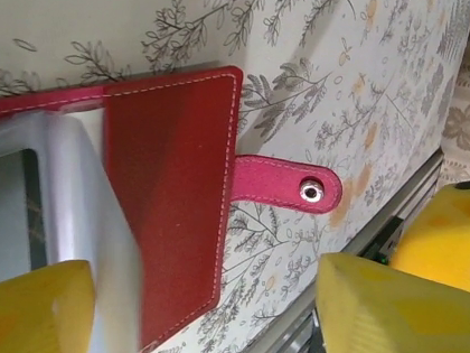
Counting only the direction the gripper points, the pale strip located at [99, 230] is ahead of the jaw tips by 1 inch.
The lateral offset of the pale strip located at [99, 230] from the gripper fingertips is 1 inch to the left.
